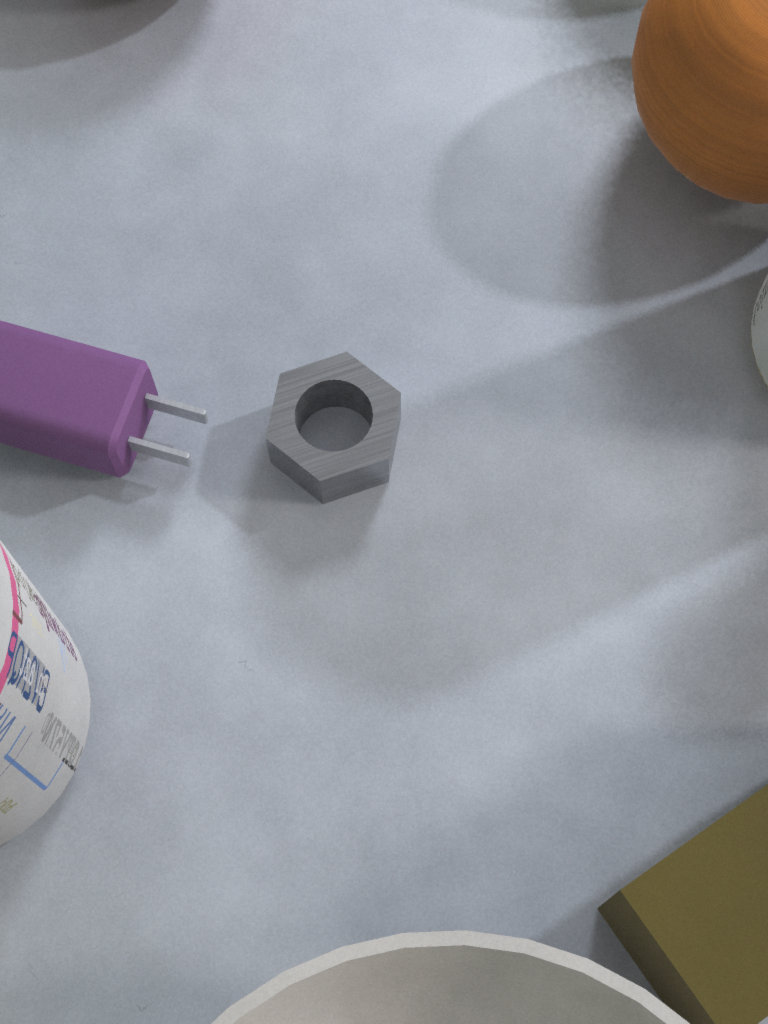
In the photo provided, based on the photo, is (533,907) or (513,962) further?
(533,907)

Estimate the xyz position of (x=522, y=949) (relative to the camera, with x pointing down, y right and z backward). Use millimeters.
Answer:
(91, 29, -316)

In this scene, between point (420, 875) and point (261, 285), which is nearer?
point (420, 875)

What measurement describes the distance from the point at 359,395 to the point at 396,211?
0.213 feet

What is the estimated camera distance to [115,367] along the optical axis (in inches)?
15.27

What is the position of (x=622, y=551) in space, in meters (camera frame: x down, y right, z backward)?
(0.010, 0.062, -0.394)

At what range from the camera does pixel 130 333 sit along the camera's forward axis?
417 mm

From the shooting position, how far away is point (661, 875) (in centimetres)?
32.7

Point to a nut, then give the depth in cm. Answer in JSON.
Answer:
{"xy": [319, 394], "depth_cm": 40.0}

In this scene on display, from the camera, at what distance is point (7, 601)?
29.5 cm

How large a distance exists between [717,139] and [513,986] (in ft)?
0.702

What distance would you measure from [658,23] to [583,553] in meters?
0.138

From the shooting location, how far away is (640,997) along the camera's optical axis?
1.024ft

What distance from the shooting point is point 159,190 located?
0.433 meters

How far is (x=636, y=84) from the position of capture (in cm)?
40.5

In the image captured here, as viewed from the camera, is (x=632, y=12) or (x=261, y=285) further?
(x=632, y=12)

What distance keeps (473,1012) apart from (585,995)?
0.091ft

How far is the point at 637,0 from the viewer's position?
45.5 centimetres
